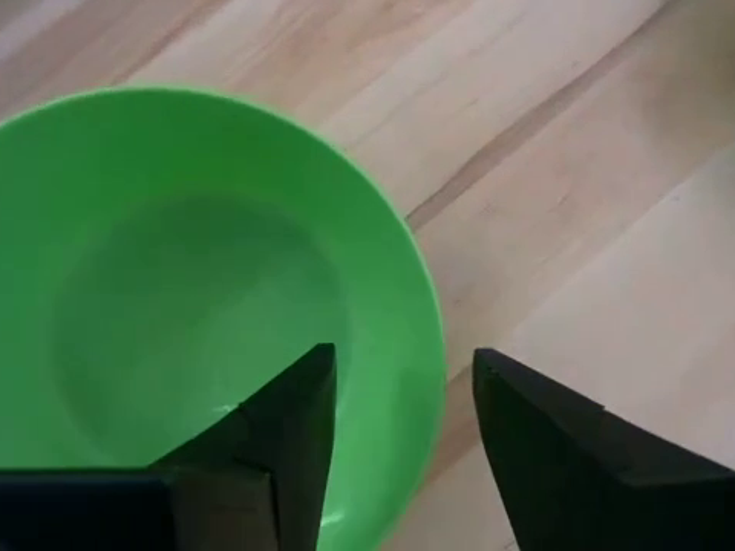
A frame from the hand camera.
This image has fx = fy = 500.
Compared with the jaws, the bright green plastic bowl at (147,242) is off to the left.
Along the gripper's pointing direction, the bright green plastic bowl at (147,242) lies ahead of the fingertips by 0.043m.
